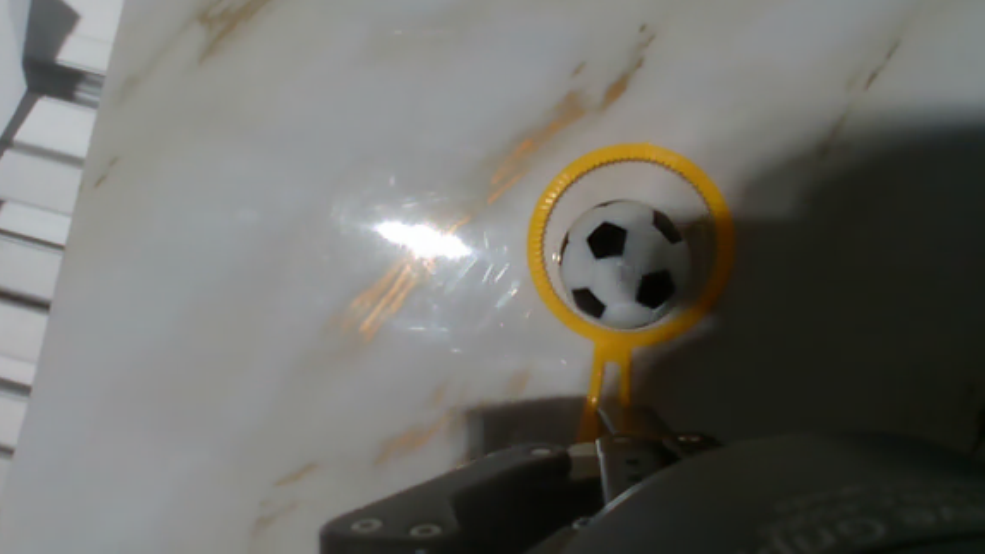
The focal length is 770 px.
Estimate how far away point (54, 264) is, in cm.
24.1
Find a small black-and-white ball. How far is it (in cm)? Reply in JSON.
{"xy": [623, 247], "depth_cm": 19.7}
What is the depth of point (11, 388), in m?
0.240
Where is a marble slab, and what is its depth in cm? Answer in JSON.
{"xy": [344, 67], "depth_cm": 23.5}
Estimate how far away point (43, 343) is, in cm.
23.9
